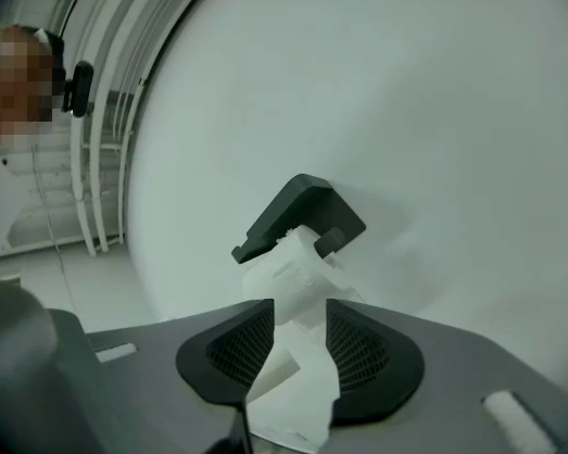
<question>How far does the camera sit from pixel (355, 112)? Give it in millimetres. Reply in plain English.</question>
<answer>Depth: 188 mm.</answer>
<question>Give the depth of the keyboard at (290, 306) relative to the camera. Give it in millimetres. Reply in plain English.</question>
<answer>I can't spot any keyboard.</answer>
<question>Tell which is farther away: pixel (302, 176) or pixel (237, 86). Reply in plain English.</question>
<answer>pixel (237, 86)</answer>
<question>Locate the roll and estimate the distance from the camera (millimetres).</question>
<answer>(302, 261), 154 mm</answer>
